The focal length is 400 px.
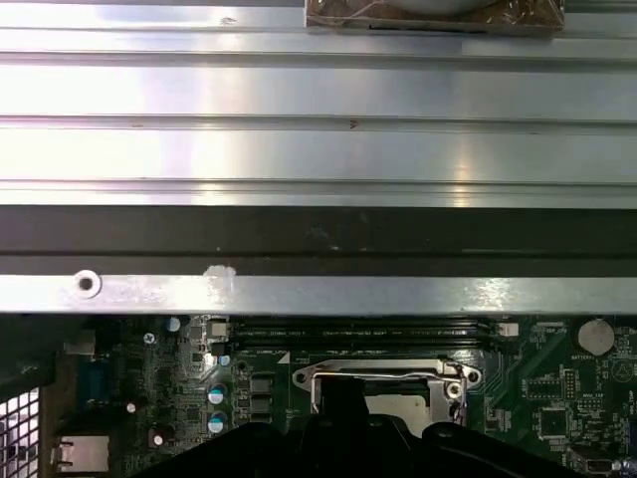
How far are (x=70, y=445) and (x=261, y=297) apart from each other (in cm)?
17.7

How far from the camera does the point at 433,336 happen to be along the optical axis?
215 millimetres

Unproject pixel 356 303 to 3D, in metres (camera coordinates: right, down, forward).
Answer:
(0.007, 0.010, 0.068)

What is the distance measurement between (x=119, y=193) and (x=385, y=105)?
174 millimetres

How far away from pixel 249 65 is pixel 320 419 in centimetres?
21.2

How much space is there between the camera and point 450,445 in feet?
0.339

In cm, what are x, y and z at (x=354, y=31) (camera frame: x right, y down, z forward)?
(2.4, -13.3, 24.6)

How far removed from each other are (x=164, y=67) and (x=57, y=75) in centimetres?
6.6

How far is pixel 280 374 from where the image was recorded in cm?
21.4

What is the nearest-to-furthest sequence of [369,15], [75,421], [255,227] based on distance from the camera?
[255,227] < [75,421] < [369,15]

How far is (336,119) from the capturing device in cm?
24.7

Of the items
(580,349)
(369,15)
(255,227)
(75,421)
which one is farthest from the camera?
(369,15)

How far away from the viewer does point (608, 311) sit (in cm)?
6.9

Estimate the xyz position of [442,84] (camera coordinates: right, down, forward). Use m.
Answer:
(0.079, -0.100, 0.247)

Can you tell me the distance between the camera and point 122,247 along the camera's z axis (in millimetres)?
67

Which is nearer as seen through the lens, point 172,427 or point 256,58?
point 172,427

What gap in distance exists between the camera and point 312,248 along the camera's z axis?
6.7 centimetres

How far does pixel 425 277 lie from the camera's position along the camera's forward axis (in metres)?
0.068

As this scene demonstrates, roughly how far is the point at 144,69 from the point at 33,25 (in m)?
0.072

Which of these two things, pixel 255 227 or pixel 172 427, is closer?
pixel 255 227

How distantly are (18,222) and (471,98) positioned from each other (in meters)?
0.250

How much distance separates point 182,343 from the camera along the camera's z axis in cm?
21.3

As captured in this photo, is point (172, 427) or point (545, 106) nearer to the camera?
point (172, 427)
